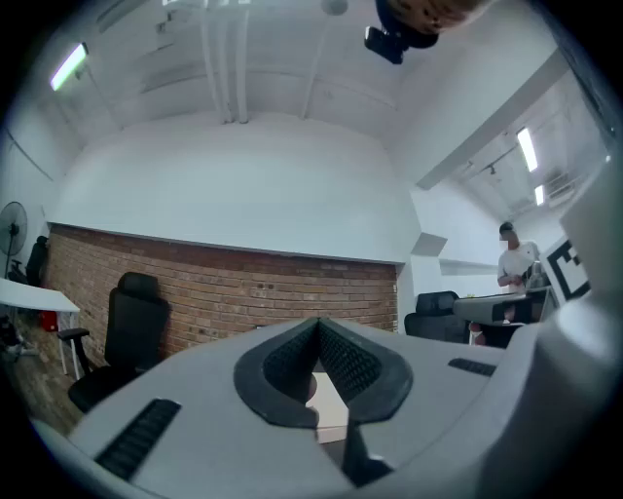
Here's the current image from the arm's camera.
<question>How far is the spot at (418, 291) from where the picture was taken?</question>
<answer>97 centimetres.</answer>
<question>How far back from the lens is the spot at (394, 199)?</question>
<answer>129 centimetres.</answer>
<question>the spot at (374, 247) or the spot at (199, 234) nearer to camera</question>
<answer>The spot at (199, 234).</answer>
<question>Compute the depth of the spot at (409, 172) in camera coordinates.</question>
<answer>121 centimetres.</answer>
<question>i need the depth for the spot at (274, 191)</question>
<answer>102 centimetres.</answer>
